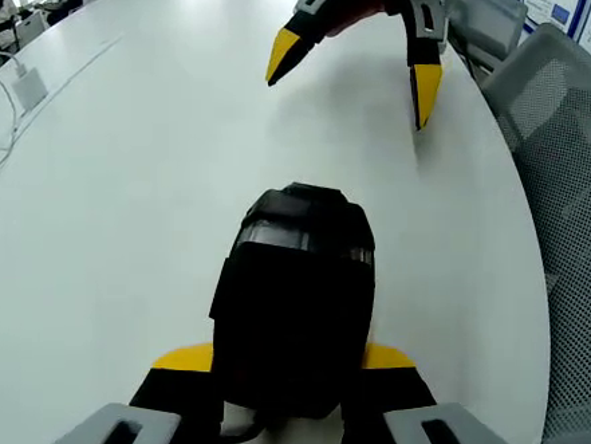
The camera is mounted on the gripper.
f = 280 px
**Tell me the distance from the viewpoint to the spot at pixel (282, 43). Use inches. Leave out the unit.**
7.8

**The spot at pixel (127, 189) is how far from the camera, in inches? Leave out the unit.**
7.4

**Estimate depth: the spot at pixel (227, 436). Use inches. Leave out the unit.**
4.1

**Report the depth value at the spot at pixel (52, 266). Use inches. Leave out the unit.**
5.9

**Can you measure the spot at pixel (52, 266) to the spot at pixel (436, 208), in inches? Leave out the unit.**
11.4

